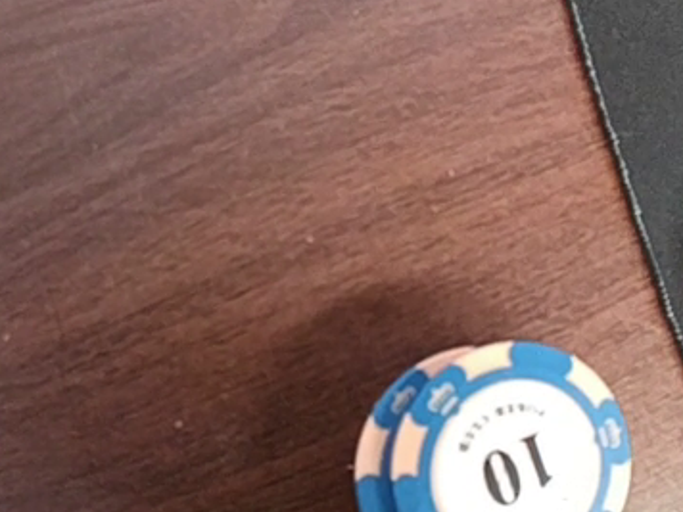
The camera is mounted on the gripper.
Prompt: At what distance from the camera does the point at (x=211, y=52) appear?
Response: about 13.2 centimetres

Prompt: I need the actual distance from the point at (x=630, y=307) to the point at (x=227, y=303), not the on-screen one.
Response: about 8.2 centimetres

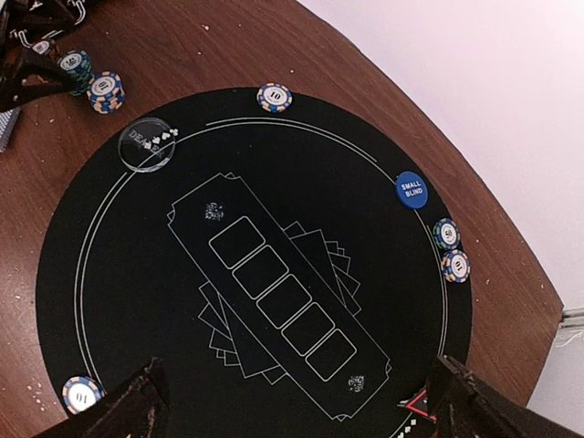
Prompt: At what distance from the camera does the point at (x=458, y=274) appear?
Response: about 33.3 centimetres

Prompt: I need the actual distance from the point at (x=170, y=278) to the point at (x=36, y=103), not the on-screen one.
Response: about 27.7 centimetres

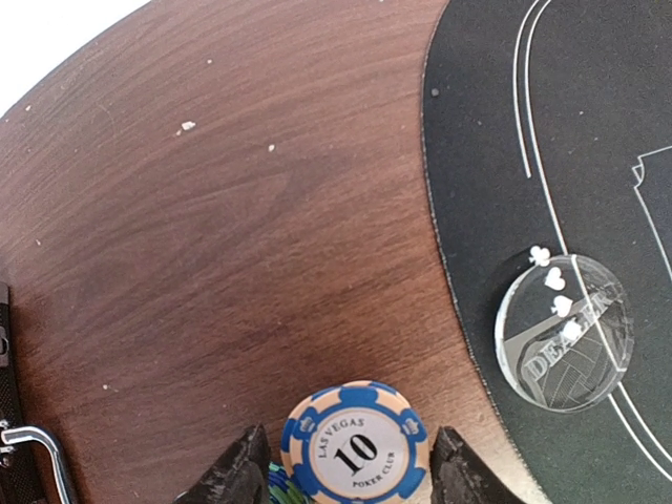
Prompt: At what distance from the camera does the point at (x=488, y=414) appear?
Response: about 12.0 centimetres

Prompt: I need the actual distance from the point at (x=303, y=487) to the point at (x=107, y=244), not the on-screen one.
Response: about 15.4 centimetres

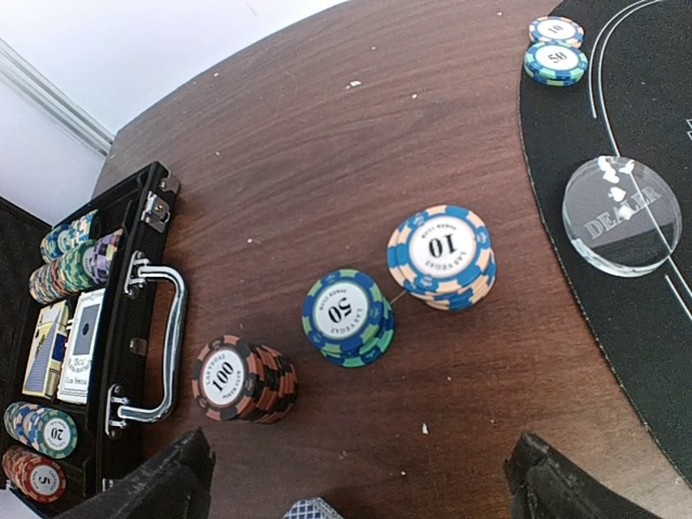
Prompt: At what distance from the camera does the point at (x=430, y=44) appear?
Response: about 24.2 centimetres

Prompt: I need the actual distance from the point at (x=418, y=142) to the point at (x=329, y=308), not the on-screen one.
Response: about 11.3 centimetres

